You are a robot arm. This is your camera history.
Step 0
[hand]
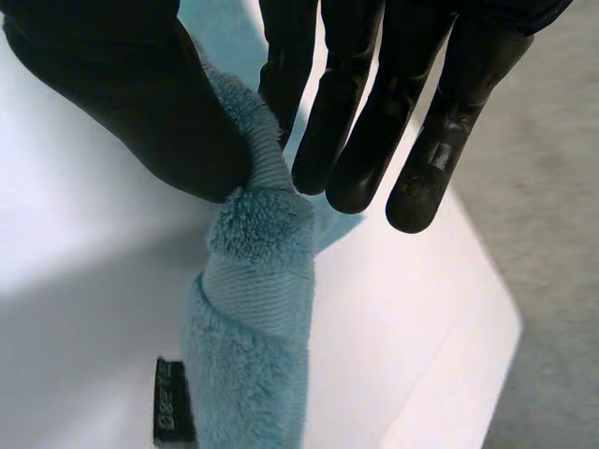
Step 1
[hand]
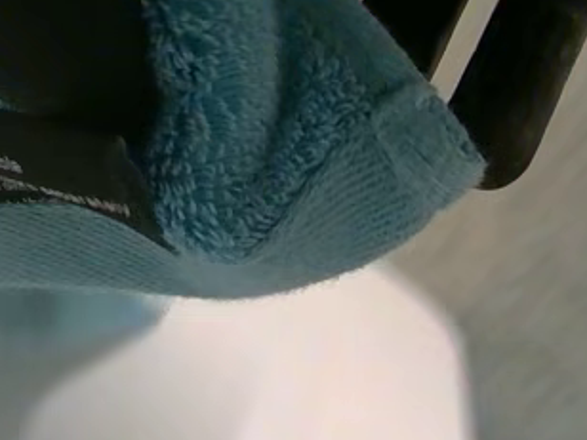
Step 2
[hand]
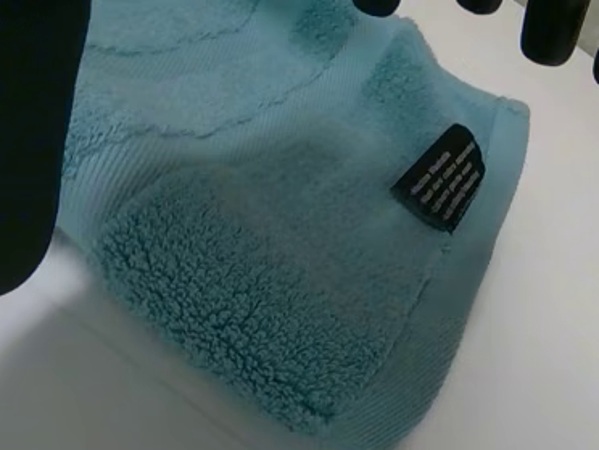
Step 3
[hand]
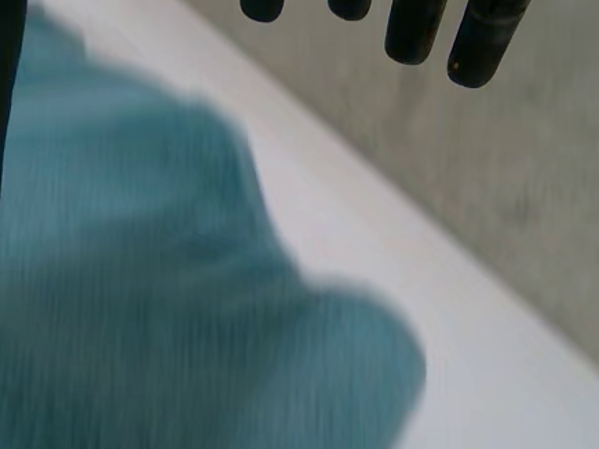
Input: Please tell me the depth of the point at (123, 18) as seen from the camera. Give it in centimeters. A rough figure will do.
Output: 57 cm
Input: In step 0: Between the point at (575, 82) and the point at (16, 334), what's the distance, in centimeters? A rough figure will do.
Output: 72 cm
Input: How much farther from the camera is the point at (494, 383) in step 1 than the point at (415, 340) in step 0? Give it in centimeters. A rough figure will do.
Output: 31 cm
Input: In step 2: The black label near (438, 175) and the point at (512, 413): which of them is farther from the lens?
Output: The black label near (438, 175)
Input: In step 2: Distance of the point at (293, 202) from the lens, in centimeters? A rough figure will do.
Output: 20 cm
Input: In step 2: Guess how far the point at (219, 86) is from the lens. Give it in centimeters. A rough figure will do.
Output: 23 cm
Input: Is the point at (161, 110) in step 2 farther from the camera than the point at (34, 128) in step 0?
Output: No
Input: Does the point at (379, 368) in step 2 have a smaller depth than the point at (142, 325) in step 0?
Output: Yes
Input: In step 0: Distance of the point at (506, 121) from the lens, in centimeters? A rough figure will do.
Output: 62 cm
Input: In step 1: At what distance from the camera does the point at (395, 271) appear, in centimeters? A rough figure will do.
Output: 72 cm
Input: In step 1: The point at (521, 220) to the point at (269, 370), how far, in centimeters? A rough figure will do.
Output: 33 cm
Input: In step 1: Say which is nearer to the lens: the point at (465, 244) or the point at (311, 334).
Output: The point at (311, 334)
